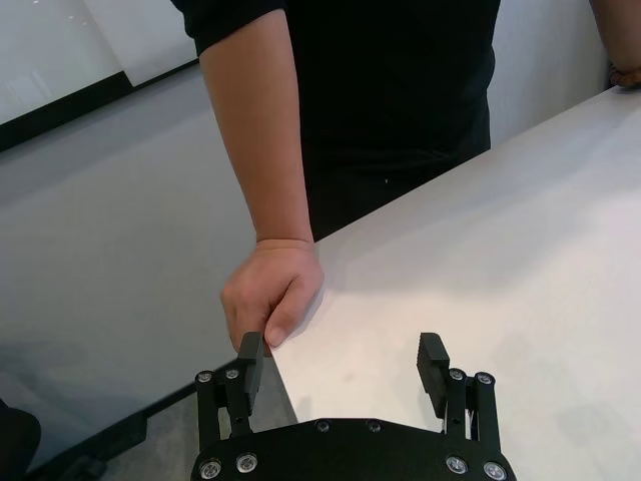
the spot at (x=83, y=412) observed depth - 140.5 cm
the spot at (x=531, y=291) camera range - 25.4 cm
the spot at (x=73, y=291) depth (from camera) - 121.9 cm
more distant: the spot at (x=94, y=162) or the spot at (x=127, y=454) - the spot at (x=127, y=454)
more distant of the spot at (x=84, y=162) / the spot at (x=293, y=140) - the spot at (x=84, y=162)
straight-line distance the spot at (x=83, y=412) to the spot at (x=84, y=162) - 91.4 cm
